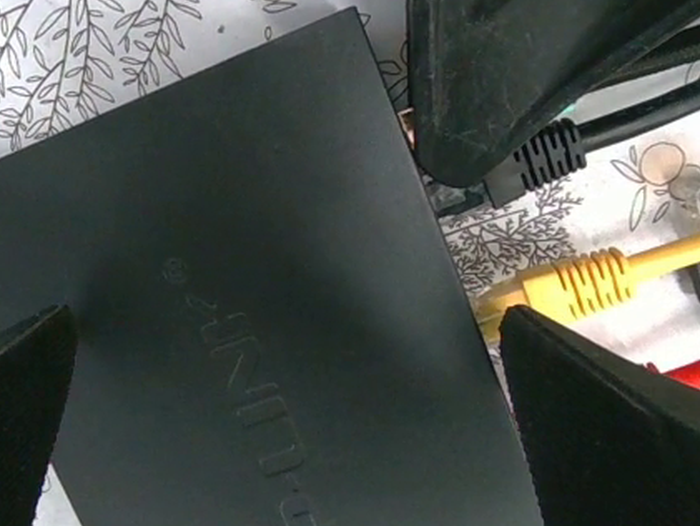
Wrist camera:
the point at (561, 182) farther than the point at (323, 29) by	32mm
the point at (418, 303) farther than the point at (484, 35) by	24mm
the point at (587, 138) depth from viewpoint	150mm
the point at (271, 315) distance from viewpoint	150mm
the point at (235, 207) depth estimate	144mm
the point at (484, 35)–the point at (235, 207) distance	58mm
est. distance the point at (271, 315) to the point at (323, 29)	59mm
